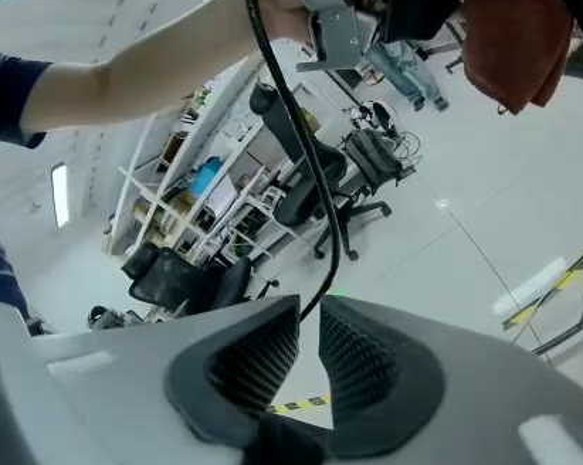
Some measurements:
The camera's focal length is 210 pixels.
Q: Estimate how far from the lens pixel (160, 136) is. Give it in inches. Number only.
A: 81.0
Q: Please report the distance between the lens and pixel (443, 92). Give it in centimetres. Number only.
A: 139.2
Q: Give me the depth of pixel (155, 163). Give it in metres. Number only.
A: 2.440
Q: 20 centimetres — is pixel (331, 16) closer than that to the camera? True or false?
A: true
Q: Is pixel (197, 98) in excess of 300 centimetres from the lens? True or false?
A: false
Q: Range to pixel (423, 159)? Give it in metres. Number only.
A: 1.220
